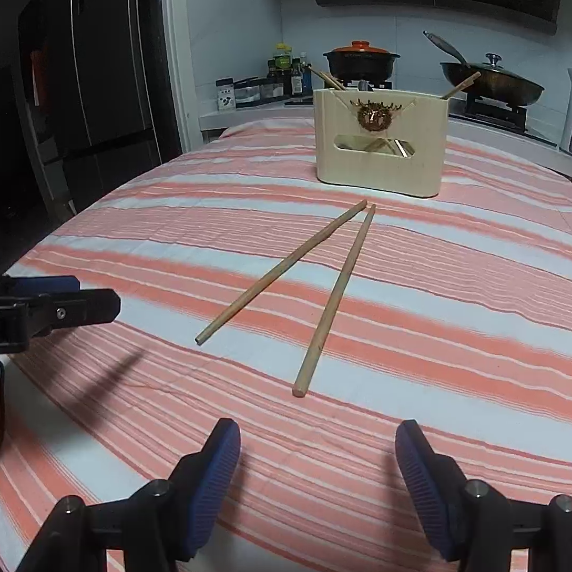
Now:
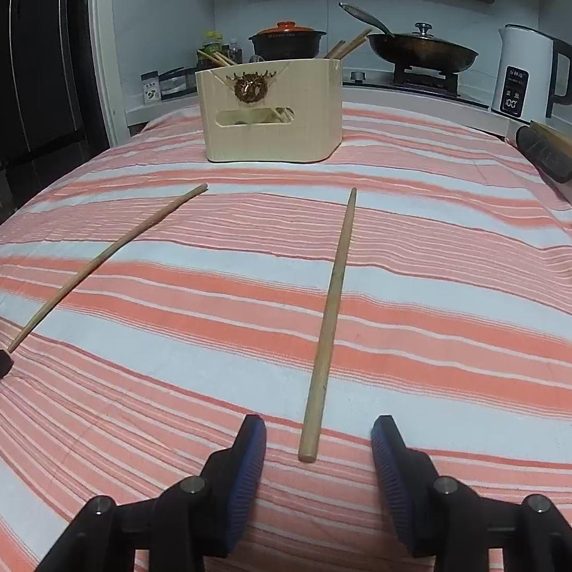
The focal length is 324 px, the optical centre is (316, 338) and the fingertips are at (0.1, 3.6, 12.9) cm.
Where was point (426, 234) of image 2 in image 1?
[541, 284]
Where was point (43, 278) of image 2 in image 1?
[162, 282]
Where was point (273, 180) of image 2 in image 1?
[397, 212]
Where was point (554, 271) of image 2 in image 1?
out of view
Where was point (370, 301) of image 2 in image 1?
[512, 342]
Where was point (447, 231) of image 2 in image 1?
[555, 282]
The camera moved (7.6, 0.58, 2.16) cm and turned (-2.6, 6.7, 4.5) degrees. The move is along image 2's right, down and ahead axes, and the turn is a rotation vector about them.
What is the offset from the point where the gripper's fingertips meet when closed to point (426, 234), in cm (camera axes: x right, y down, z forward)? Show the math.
Match in image 1: (541, 284)
Lens distortion: too large to triangulate
Estimated depth ≈ 20.9 cm
Right of the camera ≈ 7.7 cm
Down from the camera ≈ -7.3 cm
Offset = (right, down, depth) − fingertips = (7.7, -7.3, 20.9) − (0.1, 3.6, 12.9) = (7.6, -10.9, 8.0) cm
Between the fingers? no
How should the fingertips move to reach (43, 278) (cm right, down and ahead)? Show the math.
Match in image 1: (162, 282)
Lens distortion: too large to triangulate
Estimated depth ≈ 19.6 cm
Right of the camera ≈ -22.9 cm
Down from the camera ≈ -5.0 cm
Offset = (right, down, depth) − fingertips = (-22.9, -5.0, 19.6) − (0.1, 3.6, 12.9) = (-23.0, -8.6, 6.7) cm
Between the fingers? no
